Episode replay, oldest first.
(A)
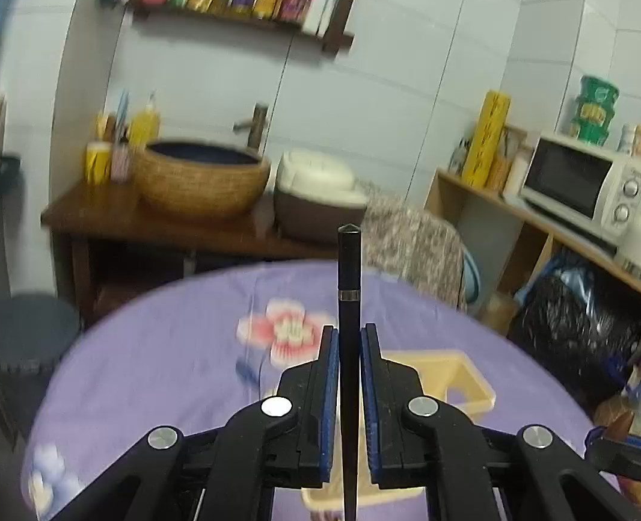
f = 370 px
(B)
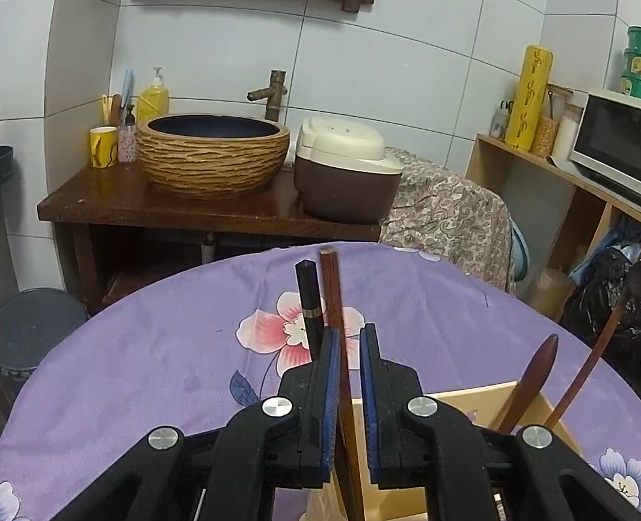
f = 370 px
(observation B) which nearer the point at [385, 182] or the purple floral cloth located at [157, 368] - the purple floral cloth located at [157, 368]
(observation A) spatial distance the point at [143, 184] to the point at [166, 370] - 569 millimeters
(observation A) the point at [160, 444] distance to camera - 67 millimeters
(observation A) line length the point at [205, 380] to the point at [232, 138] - 946 millimeters
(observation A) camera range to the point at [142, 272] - 1070 millimeters
